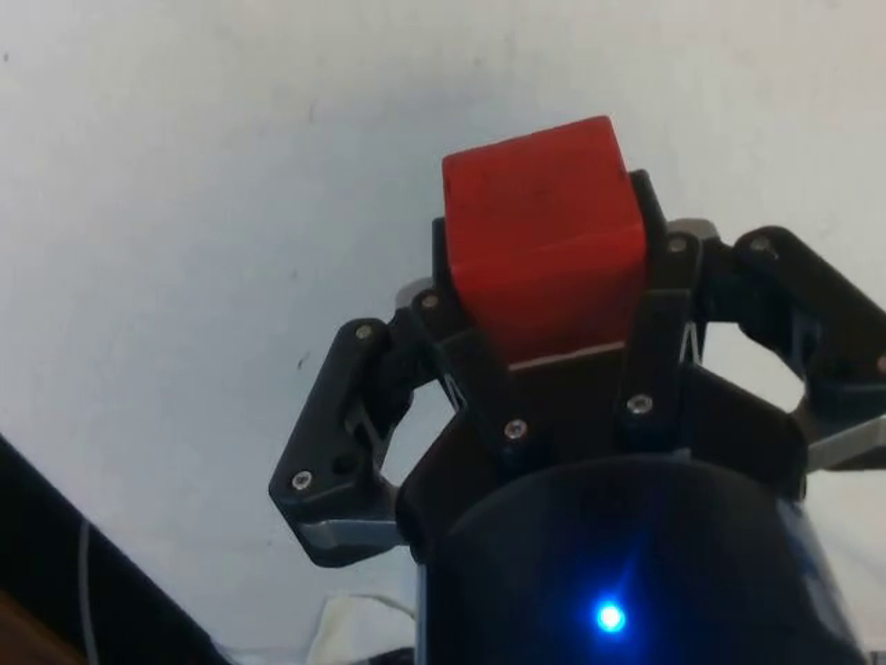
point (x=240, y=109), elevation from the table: 0.0 cm
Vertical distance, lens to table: 36.1 cm
